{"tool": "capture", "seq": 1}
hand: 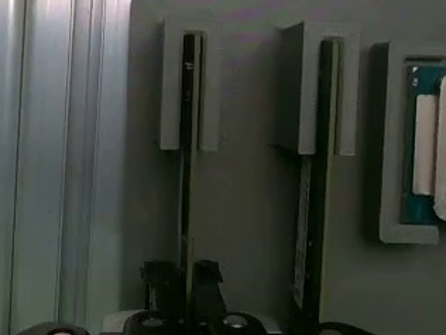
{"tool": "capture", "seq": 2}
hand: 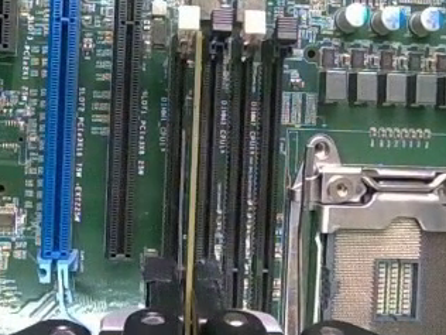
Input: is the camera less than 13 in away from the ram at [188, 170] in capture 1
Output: Yes.
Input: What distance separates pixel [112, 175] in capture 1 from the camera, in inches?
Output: ~6.7 in.
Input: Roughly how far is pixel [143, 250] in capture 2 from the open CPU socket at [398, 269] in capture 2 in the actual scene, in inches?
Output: ~3.5 in.
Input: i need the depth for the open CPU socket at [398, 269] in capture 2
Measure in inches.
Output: ~8.1 in.
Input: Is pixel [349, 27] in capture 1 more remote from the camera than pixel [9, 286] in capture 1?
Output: No.
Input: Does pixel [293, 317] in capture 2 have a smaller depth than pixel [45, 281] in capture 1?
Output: No.
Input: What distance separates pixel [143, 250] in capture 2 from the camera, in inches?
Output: ~7.4 in.
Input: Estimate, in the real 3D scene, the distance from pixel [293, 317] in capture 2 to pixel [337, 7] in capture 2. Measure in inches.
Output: ~4.2 in.
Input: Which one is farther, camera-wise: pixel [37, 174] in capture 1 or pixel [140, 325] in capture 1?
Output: Pixel [37, 174] in capture 1.
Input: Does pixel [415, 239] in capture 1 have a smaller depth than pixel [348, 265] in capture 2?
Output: Yes.
